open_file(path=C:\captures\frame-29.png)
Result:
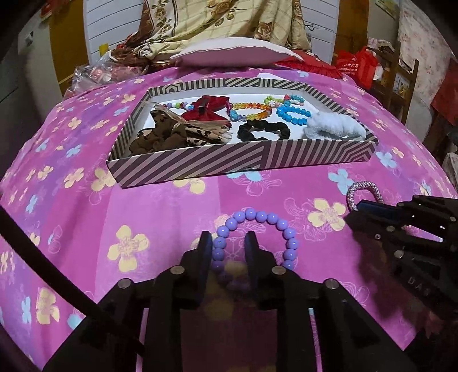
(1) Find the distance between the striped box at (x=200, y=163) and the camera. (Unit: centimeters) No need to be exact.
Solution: 16
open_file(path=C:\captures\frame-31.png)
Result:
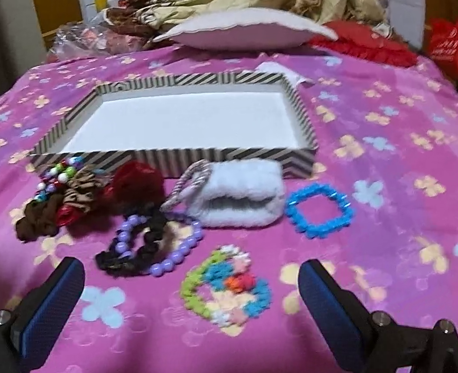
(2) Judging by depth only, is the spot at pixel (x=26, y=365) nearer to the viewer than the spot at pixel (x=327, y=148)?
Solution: yes
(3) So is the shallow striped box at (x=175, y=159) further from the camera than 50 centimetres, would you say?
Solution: no
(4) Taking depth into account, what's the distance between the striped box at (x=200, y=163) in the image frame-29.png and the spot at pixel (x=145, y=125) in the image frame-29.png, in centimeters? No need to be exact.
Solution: 15
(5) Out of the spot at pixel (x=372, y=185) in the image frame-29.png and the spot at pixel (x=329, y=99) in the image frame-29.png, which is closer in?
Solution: spot at pixel (x=372, y=185) in the image frame-29.png
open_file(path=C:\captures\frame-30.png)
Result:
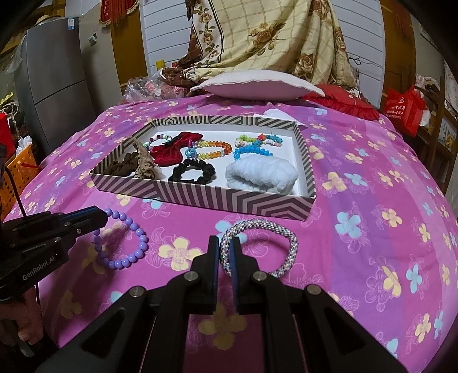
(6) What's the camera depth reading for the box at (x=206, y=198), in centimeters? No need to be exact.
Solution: 19
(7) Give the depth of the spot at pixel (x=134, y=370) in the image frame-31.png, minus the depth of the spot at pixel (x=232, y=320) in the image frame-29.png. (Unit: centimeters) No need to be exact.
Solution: 4
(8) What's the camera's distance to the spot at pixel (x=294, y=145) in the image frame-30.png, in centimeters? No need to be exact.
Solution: 30
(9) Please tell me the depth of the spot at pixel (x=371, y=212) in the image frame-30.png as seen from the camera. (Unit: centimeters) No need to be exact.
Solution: 18
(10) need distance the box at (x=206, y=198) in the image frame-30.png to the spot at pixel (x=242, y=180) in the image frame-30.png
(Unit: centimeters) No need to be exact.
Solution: 5
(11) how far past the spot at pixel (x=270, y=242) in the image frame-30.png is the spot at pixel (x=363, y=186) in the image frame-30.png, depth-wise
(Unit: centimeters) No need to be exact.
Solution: 5
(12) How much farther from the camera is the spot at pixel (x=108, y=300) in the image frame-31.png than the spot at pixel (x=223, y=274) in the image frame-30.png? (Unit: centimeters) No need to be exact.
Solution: 2
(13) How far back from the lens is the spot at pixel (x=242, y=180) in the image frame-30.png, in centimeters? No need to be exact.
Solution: 21
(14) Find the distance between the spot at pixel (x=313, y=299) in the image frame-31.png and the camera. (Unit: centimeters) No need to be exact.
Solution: 10
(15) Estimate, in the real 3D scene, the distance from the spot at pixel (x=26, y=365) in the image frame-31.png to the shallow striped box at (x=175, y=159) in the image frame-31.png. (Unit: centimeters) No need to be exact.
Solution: 21
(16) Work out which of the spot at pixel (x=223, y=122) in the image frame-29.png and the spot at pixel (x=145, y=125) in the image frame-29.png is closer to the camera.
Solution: spot at pixel (x=223, y=122) in the image frame-29.png
